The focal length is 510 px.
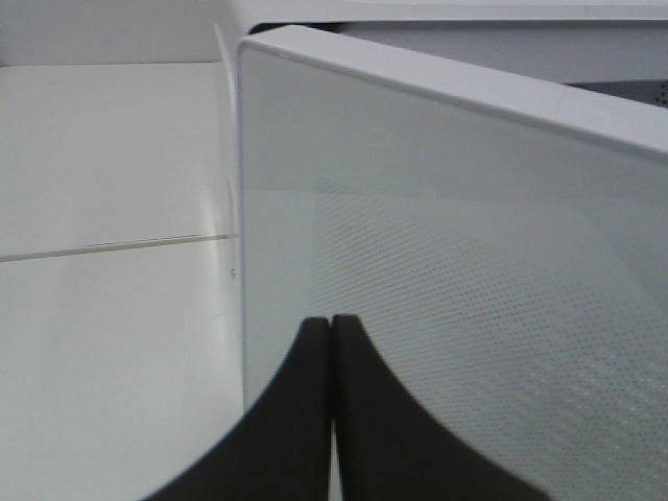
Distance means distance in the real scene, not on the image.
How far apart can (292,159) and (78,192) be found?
47.7 centimetres

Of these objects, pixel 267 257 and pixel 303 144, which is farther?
pixel 267 257

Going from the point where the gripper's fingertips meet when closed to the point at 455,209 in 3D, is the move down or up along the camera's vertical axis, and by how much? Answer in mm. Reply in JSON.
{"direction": "up", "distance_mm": 38}

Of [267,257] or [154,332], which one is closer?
[267,257]

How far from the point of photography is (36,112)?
0.778m

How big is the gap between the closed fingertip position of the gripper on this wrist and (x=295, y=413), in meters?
0.042

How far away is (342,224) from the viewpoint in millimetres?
204

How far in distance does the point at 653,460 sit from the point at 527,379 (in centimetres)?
4.2

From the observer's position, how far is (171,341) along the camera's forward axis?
0.409 meters

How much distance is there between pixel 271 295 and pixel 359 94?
0.394 feet

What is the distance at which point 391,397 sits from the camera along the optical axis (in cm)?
8.3

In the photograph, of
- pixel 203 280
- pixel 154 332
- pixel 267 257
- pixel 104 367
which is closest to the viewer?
pixel 267 257

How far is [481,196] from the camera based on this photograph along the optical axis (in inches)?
6.31

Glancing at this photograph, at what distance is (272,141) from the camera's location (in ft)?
0.685

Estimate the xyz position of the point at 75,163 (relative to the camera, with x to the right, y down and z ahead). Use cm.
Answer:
(-32.2, -8.1, 65.3)

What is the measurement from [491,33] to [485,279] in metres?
0.118

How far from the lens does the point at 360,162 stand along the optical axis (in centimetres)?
18.5

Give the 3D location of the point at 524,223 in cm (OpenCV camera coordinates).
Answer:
(5.8, -0.1, 15.5)

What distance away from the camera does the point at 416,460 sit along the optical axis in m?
0.065

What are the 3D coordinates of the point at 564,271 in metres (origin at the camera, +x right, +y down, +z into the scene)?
(0.069, 0.013, 0.154)

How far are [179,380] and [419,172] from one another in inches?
11.02

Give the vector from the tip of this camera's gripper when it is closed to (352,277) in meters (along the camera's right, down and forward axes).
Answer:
(0.008, -0.011, 0.092)

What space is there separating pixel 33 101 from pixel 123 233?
1.402ft

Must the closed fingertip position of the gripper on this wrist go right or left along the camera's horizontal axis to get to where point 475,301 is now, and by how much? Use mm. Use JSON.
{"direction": "right", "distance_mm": 50}

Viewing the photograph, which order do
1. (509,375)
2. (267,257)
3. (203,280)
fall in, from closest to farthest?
(509,375), (267,257), (203,280)

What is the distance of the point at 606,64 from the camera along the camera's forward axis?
0.259 metres

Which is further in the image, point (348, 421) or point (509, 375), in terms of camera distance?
point (509, 375)
